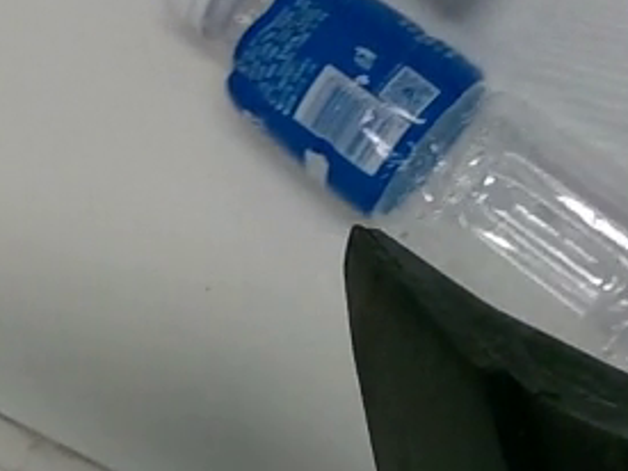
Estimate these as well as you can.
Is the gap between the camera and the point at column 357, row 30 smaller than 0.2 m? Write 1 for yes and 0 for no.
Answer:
0
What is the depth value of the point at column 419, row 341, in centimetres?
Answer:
around 11.2 cm
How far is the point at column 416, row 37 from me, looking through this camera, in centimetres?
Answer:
around 29.4 cm
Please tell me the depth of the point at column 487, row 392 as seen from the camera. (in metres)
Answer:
around 0.089 m
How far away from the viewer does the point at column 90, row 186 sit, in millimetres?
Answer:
around 384 mm
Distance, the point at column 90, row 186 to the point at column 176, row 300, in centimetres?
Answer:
around 6.2 cm
